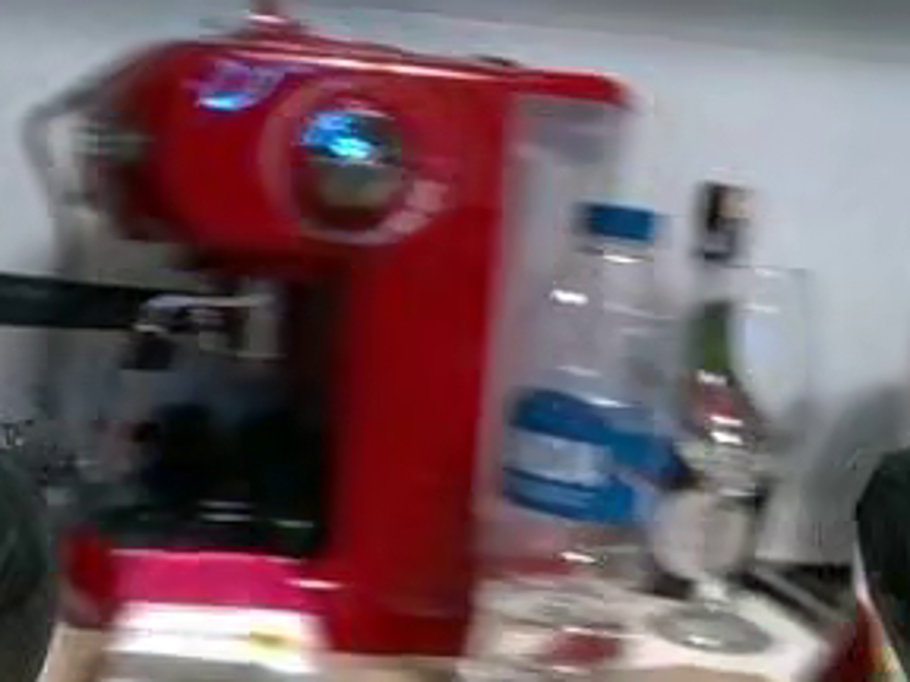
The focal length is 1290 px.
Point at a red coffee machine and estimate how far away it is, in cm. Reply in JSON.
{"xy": [361, 197], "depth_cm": 56.6}
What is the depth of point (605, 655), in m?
0.481
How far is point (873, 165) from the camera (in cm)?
85.6
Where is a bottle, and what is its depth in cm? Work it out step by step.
Pixel: (579, 456)
Edges: (499, 475), (642, 500)
Size in the image = √((642 - 499)² + (500 - 475)²) = 145 px
True size ≈ 5.2 cm
Distance = focal length · true size / size in the image = 1290 · 5.2 / 145 = 46.3 cm
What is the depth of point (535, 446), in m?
0.468
